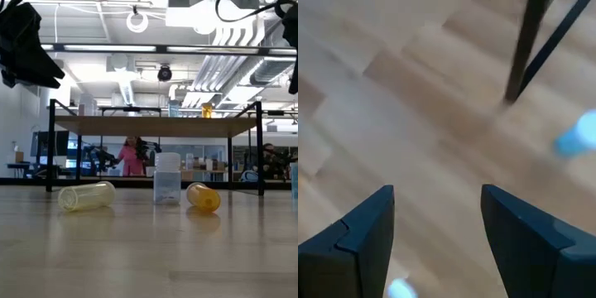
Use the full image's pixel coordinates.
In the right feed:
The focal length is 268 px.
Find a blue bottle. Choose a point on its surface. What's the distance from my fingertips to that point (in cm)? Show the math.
Where the fingertips would meet: pixel (443, 194), depth ≈ 10.9 cm
Blue bottle: pixel (585, 133), depth ≈ 18.7 cm
Forward = object depth - fingertip depth = 18.7 - 10.9 = 7.8 cm
Right of the fingertips ≈ 10.8 cm
Down from the fingertips ≈ -2.9 cm
Total distance = sqrt(forward^2 + right^2 + down^2) = sqrt(7.8^2 + 10.8^2 + (-2.9)^2) = 13.6 cm
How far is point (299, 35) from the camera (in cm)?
33.2
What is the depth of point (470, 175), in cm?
26.1
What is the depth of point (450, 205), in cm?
25.9
